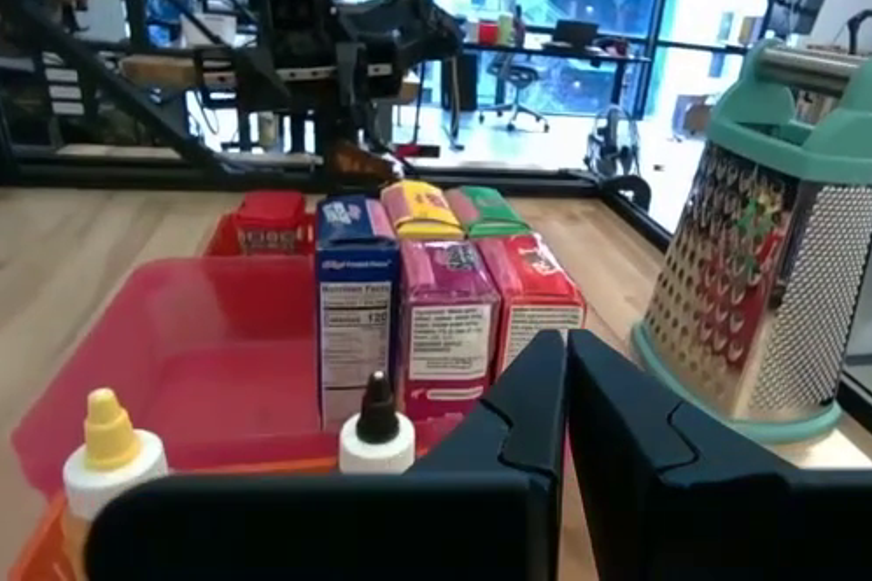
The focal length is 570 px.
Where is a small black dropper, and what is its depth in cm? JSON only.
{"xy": [379, 426], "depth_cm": 20.0}
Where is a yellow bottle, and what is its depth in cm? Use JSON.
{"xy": [118, 459], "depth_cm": 17.3}
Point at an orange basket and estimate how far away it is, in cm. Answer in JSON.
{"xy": [44, 545], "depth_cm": 18.4}
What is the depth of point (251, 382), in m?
0.38
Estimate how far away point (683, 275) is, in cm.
41.9
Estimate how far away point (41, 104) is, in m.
1.55
